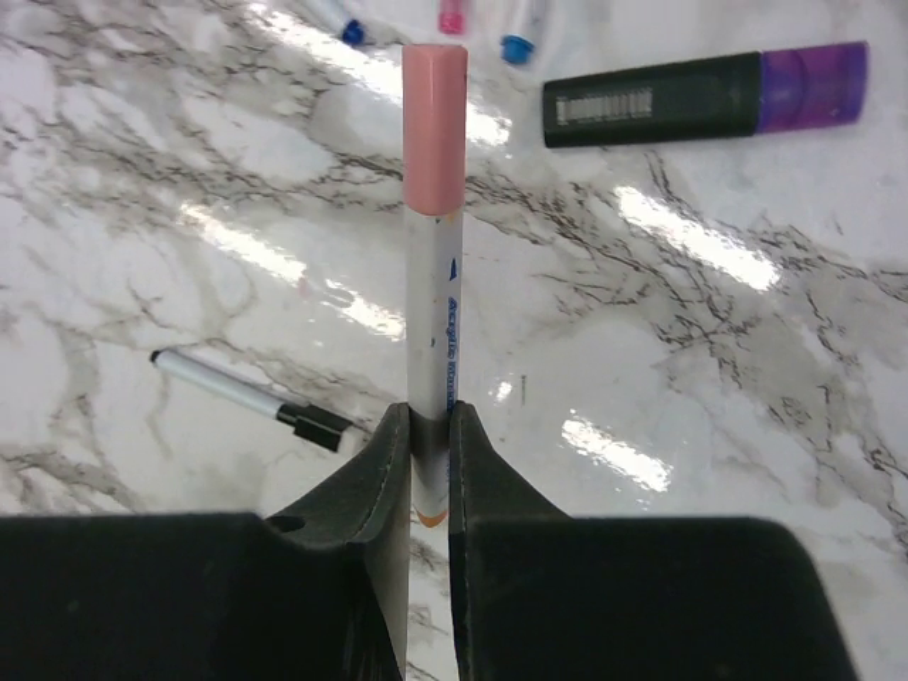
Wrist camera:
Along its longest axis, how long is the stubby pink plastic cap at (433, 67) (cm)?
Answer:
3.0
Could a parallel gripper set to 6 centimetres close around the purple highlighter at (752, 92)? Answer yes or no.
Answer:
yes
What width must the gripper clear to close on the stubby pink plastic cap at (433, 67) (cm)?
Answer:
1.2
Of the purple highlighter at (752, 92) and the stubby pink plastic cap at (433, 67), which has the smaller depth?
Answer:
stubby pink plastic cap
